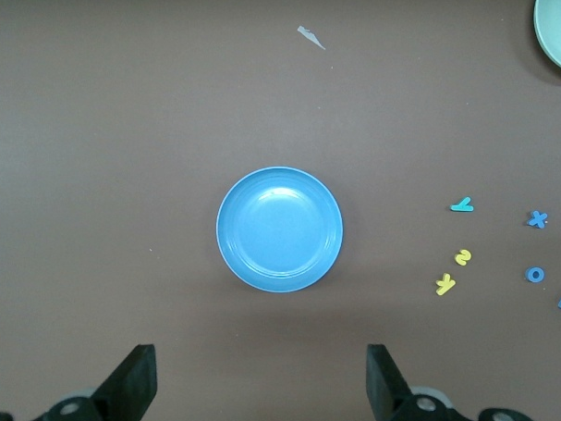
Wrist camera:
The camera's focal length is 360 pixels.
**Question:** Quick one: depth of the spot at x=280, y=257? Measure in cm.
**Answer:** 57.6 centimetres

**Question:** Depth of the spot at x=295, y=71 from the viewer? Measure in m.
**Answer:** 0.569 metres

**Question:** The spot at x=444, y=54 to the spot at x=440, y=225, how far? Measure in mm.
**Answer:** 268 millimetres

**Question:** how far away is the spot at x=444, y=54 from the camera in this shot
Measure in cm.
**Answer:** 55.7 centimetres

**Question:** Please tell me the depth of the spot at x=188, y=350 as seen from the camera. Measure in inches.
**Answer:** 23.7 inches

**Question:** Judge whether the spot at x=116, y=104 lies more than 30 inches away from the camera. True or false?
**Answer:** False

